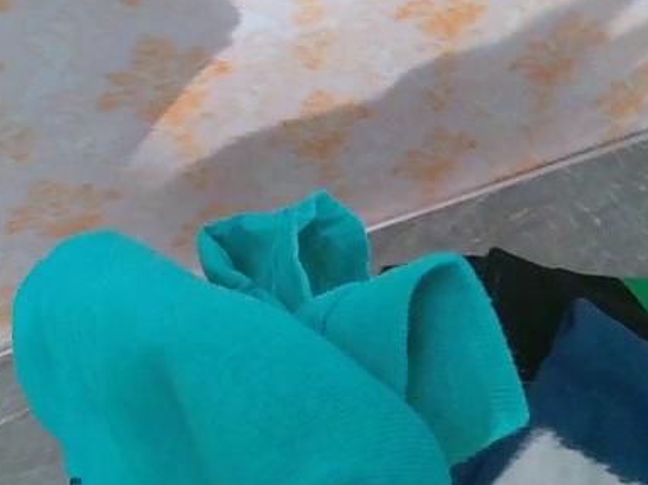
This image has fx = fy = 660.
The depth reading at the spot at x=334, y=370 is 7.3 cm.
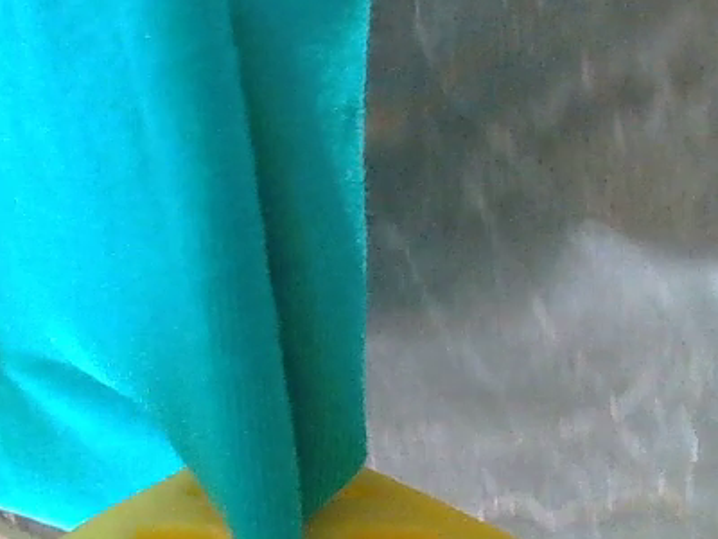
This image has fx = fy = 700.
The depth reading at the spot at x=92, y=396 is 14.2 cm.
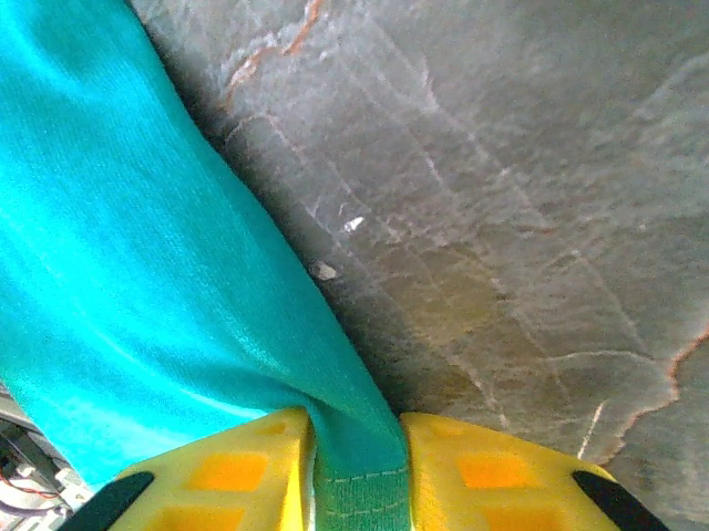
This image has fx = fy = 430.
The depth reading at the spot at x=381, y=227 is 6.6 cm.
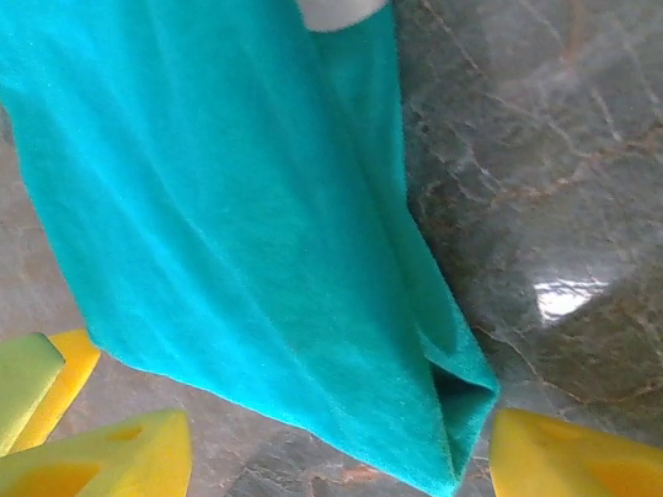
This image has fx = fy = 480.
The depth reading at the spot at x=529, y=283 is 8.8 cm.
